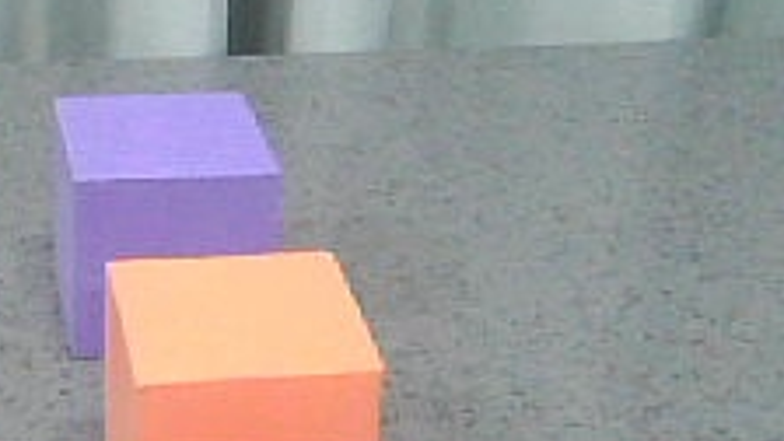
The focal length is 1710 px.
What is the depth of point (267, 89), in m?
0.700
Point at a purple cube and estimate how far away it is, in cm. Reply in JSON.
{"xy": [166, 169], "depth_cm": 49.4}
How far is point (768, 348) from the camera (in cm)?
53.6
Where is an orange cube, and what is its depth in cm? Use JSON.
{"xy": [236, 351], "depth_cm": 40.5}
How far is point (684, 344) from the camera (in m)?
0.534
